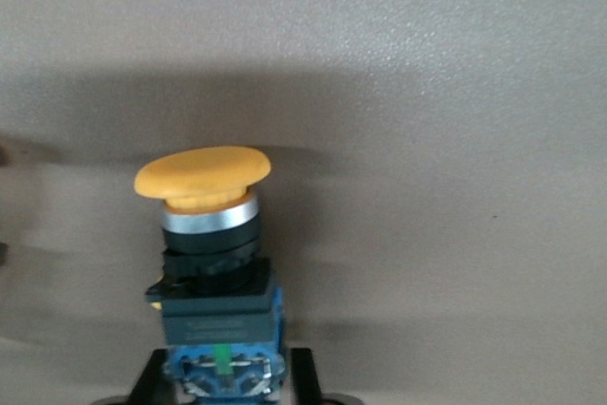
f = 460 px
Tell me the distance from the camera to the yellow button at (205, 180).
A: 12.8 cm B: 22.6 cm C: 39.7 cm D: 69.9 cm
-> A: 12.8 cm
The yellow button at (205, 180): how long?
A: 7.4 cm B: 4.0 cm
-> B: 4.0 cm
